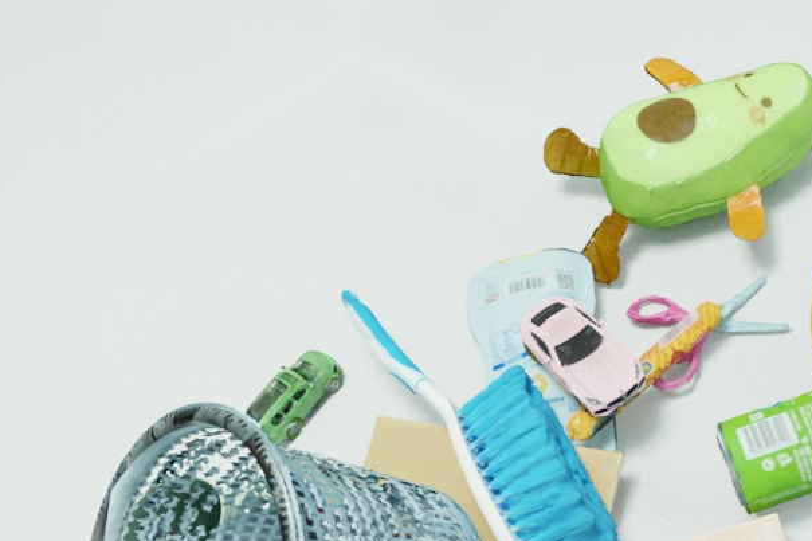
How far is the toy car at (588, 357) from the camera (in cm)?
91.5
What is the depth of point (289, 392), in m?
1.004
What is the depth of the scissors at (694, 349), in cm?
96.6
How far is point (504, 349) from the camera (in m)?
0.947
